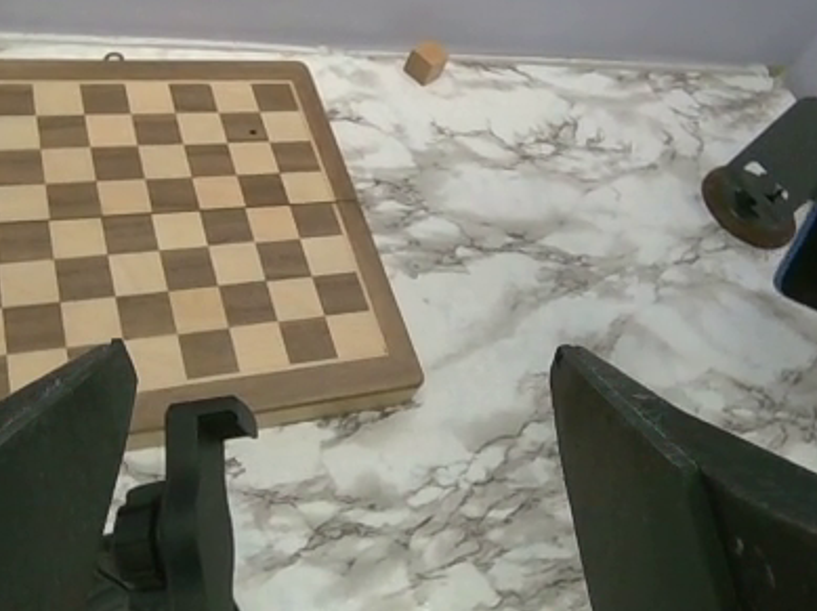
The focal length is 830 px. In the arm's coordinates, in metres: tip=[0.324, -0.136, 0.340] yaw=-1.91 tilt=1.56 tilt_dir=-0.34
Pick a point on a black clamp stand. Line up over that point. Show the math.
Black clamp stand: at (192, 593)
Going straight down, the gripper lands at: (228, 579)
Offset right in the picture ≈ -0.012 m
Offset up in the picture ≈ -0.009 m
Picture right, in the arm's axes = (cos(yaw), sin(yaw)) = (cos(-1.91), sin(-1.91)) = (-0.333, -0.943)
Picture up, in the arm's axes = (-sin(yaw), cos(yaw)) = (0.943, -0.333)
Move = offset right · picture right + offset up · picture up = -0.012 · (-0.333, -0.943) + (-0.009) · (0.943, -0.333) = (-0.004, 0.014) m
New position = tip + move = (0.324, -0.136) + (-0.004, 0.014) = (0.320, -0.122) m
Length of the move = √((-0.004)² + 0.014²) = 0.015 m
Lined up before the move (within 0.02 m)? 0.015 < 0.02, so yes
